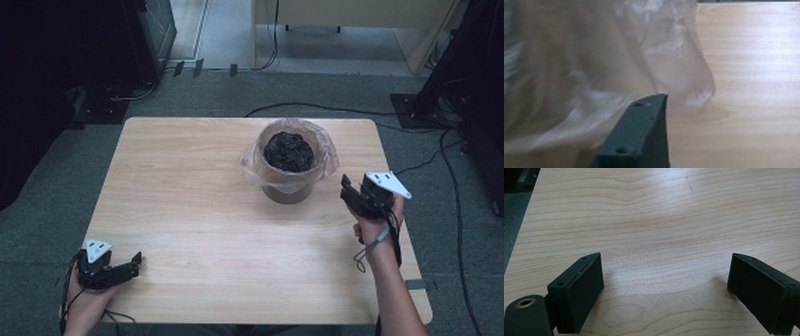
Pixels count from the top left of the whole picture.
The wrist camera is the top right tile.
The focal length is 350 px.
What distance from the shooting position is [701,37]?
0.37 m

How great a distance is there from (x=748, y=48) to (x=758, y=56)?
17 millimetres

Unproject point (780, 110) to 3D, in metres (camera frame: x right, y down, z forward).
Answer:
(0.105, 0.021, 0.268)

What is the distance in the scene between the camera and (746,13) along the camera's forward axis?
1.285 ft

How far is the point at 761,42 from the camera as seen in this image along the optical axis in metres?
0.34

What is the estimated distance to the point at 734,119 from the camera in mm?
269

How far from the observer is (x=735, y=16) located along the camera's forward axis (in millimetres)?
389

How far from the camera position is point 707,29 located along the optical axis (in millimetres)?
380

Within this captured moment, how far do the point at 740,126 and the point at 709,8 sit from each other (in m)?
0.20

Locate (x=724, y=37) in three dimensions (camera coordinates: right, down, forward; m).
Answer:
(0.078, -0.050, 0.362)

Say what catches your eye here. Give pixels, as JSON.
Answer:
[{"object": "bag", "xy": [542, 60]}]

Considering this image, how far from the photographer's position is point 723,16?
0.39 metres

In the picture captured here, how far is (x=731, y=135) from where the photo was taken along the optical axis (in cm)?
25.8
